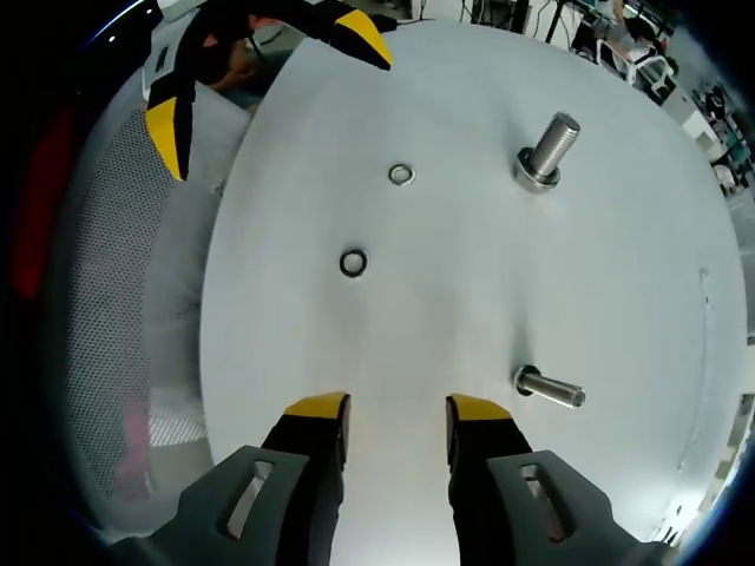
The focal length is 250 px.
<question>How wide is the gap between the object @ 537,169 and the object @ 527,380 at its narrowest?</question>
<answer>11.9 centimetres</answer>
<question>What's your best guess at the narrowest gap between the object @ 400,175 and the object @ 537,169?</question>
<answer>7.2 centimetres</answer>
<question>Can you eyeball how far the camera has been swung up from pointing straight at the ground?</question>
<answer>14 deg</answer>
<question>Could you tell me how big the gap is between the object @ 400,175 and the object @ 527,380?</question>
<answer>14.3 centimetres</answer>
